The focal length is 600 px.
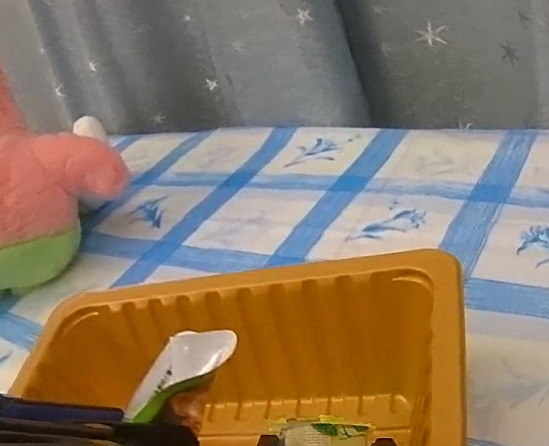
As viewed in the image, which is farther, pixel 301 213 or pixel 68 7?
pixel 68 7

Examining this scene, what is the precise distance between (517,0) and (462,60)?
91 millimetres

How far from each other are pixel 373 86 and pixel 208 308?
1.348 ft

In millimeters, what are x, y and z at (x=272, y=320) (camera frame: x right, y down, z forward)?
(-1, 46, 286)

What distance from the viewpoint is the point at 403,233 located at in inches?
16.12

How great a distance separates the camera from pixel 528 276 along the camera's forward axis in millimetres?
334

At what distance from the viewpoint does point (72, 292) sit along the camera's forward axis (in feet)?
1.55

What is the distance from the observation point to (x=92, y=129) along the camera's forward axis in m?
0.59

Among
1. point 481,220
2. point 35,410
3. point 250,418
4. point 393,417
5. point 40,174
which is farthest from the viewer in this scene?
point 40,174

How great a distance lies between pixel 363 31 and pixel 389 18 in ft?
0.11

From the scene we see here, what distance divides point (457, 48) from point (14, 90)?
696 mm

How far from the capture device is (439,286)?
0.25 metres

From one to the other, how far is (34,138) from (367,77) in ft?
1.13

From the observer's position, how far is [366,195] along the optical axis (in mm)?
465

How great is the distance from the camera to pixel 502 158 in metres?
0.46

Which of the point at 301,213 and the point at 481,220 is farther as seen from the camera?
the point at 301,213

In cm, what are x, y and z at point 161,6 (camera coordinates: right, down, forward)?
(-15.1, -28.7, 75.7)

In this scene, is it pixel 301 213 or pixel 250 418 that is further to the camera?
pixel 301 213

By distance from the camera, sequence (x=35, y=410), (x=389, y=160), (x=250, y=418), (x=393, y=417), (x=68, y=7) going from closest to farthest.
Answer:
(x=35, y=410)
(x=393, y=417)
(x=250, y=418)
(x=389, y=160)
(x=68, y=7)

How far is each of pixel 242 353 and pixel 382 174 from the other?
240 mm

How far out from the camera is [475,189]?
17.00 inches

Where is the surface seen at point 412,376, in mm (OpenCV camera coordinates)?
(64, 71, 271)

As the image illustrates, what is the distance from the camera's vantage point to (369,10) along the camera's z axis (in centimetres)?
58.7
